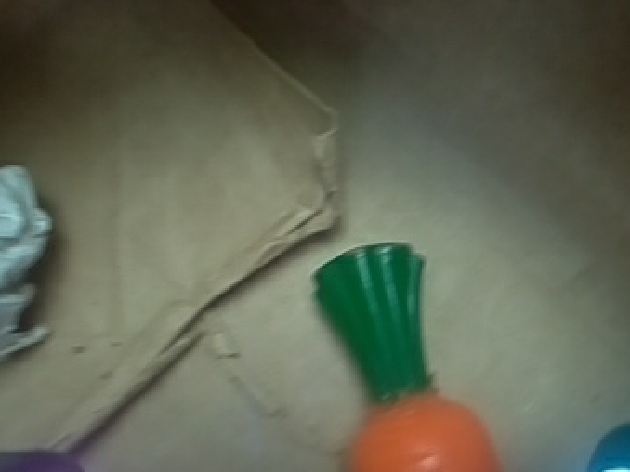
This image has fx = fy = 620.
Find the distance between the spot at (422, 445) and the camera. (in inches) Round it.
4 inches
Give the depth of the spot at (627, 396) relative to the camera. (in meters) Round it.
0.12 meters
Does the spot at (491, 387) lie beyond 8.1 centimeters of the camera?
Yes
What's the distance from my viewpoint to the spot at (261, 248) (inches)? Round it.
5 inches
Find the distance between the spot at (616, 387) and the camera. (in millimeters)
118 millimeters
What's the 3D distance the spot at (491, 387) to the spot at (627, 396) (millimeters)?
26 millimeters
